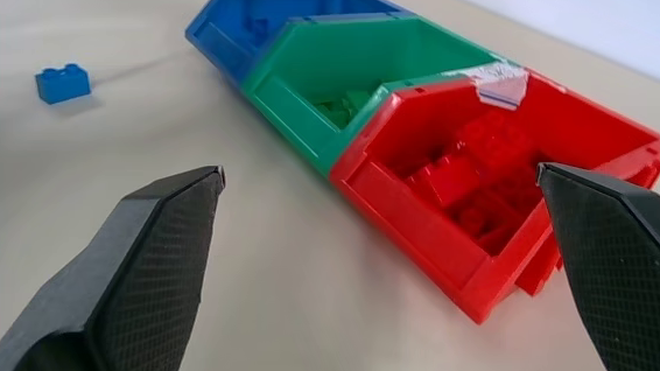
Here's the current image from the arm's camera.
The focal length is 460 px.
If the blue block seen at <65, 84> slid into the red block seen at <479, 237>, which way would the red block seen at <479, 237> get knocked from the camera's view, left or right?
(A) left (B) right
B
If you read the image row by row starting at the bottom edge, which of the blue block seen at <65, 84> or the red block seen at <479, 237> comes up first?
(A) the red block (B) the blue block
A
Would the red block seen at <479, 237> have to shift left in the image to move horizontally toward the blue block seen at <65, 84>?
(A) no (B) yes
B
